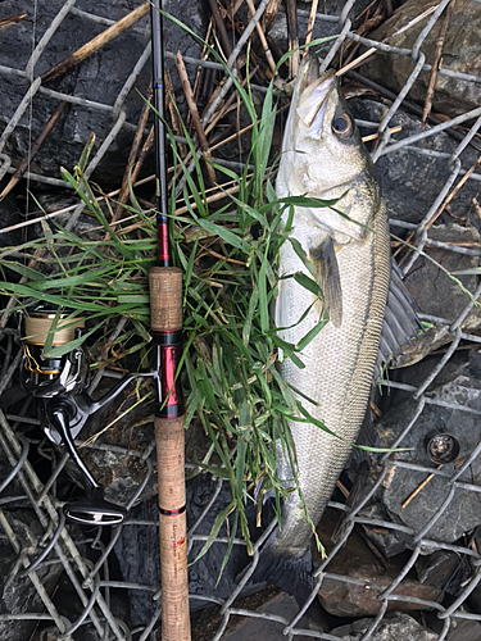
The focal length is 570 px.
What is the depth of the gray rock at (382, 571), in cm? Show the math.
Edges: (319, 522), (427, 609)
Real size ≈ 15.6 cm
Size in the image = √((427 - 319)² + (609 - 522)²) = 139 px
Distance = focal length × real size / size in the image = 570 × 15.6 / 139 = 64.0 cm
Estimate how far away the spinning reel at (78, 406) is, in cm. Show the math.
Edges: (82, 318), (82, 523)
Real size ≈ 16.2 cm
Size in the image = 523 - 318 = 205 px
Distance = focal length × real size / size in the image = 570 × 16.2 / 205 = 45.0 cm
